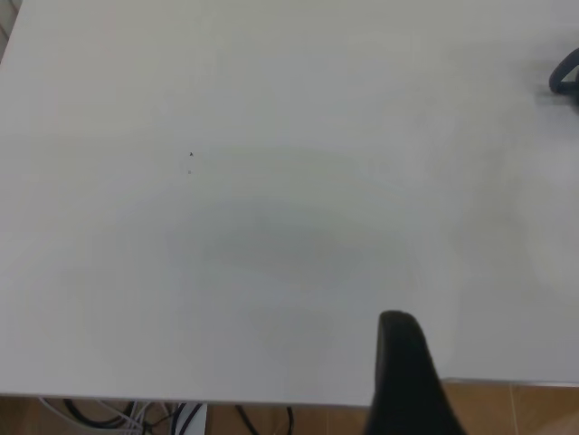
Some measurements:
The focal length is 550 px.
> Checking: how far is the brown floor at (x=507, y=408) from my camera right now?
137.6 cm
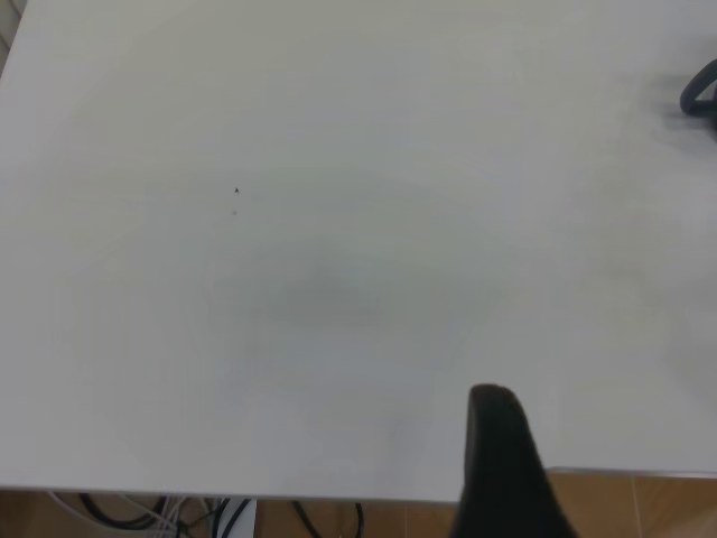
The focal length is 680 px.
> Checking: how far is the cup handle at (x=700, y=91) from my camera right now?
55.0 cm
